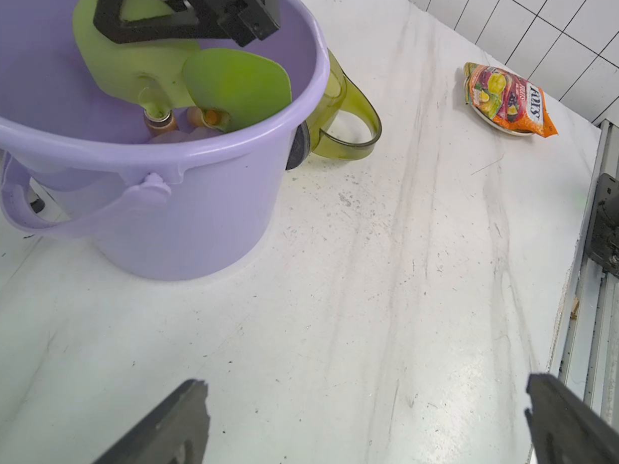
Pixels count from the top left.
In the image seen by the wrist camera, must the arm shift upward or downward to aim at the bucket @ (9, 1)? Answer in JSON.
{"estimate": "up"}
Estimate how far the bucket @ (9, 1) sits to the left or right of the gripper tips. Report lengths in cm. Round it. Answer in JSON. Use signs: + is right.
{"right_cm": -19}
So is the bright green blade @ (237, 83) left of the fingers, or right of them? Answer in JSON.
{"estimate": "left"}
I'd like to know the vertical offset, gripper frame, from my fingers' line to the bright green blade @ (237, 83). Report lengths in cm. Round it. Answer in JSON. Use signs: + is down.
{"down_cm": -6}
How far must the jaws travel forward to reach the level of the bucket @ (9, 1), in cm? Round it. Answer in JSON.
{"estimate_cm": 15}
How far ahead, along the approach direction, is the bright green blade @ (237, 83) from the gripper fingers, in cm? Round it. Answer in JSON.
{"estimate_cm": 14}
